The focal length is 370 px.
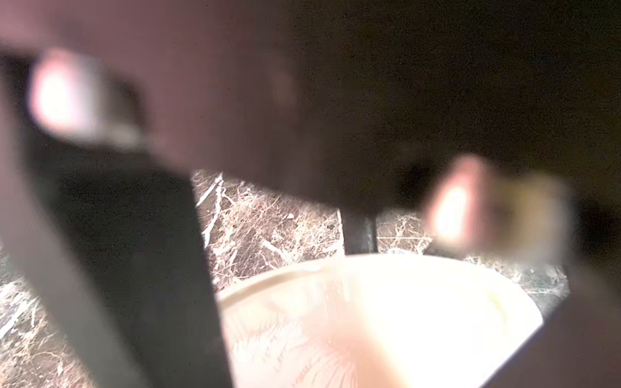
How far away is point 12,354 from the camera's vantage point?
1.272 ft

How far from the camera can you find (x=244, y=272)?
1.331 ft

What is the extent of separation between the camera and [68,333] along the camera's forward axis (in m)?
0.041

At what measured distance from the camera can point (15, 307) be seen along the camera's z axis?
43.7 cm

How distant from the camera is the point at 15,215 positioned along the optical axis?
3.7cm

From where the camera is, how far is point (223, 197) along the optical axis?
0.516 metres

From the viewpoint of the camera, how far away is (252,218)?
1.541ft
